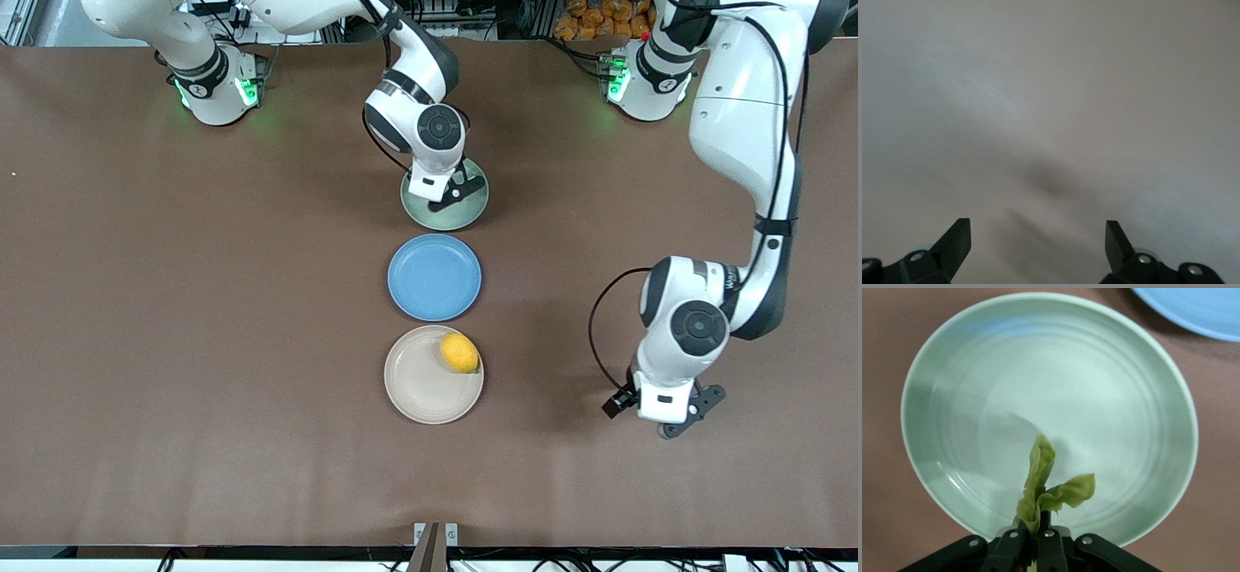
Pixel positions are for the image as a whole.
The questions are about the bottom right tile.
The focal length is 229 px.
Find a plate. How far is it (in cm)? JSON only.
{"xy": [1098, 394], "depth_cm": 15.1}
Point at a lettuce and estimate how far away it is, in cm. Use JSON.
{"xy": [1069, 492], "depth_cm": 13.9}
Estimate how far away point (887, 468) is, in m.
0.218
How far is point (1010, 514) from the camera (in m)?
0.200
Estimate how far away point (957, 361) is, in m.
0.150
